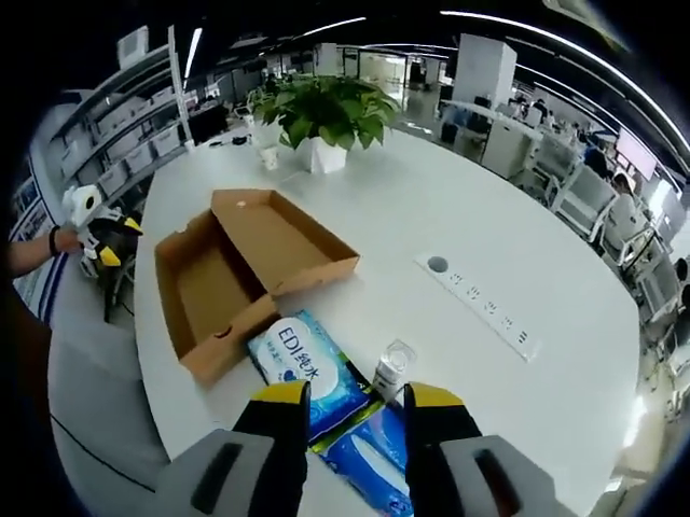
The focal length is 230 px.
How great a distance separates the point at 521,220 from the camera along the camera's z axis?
0.52m

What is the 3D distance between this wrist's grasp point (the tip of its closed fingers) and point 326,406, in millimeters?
127

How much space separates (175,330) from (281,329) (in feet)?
0.56

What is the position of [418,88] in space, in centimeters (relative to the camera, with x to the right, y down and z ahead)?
(146.0, -444.9, 383.0)

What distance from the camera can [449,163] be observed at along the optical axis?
2.343 ft

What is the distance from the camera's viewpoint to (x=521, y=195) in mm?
618

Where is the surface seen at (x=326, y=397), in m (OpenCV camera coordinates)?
(-0.032, 0.127, 0.216)

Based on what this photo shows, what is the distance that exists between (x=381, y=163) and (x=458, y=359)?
2.049 ft

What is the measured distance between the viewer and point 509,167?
7.088ft

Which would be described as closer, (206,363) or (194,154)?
(206,363)

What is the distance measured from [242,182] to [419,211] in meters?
0.55

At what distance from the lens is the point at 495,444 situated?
50 mm

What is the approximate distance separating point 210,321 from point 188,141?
4.605 feet

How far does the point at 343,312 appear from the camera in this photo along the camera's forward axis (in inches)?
13.73

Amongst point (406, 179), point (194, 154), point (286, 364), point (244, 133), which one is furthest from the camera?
point (244, 133)

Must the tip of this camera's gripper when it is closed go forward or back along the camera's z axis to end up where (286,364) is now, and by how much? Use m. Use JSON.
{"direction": "forward", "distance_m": 0.104}

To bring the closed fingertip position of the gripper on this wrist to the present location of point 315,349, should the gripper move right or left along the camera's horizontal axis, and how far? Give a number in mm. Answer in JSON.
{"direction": "left", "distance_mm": 58}

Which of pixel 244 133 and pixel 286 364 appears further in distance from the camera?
pixel 244 133

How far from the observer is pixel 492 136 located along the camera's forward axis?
2.10 m

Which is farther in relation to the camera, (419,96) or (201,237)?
(419,96)

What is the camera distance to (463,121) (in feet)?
9.91

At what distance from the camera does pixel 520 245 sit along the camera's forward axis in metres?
0.46

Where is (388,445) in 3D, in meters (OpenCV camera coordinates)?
(0.033, 0.172, 0.186)

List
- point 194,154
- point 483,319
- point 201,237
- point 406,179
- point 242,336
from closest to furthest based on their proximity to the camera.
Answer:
point 242,336 → point 483,319 → point 201,237 → point 406,179 → point 194,154

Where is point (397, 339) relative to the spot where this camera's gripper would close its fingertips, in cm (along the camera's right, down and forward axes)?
(4.8, 3.6, 19.4)

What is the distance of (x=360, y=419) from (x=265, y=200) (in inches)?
19.08

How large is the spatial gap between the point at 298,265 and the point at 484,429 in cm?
38.7
